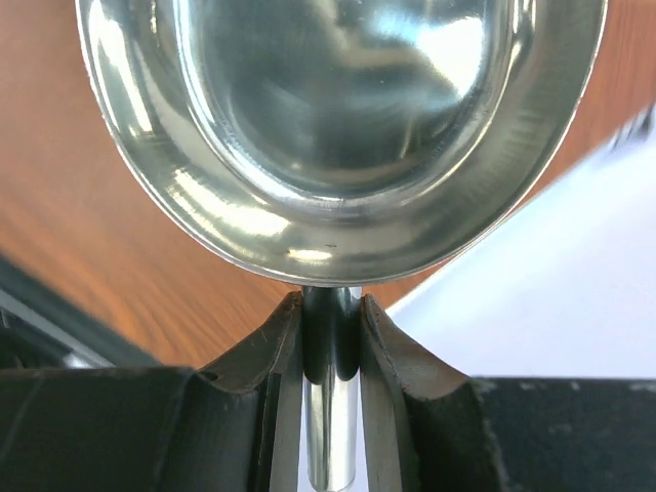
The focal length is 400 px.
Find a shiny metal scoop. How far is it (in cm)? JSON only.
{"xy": [333, 142], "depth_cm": 12.0}
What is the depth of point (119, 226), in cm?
29.4
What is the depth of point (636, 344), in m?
0.42
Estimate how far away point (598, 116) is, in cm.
50.7
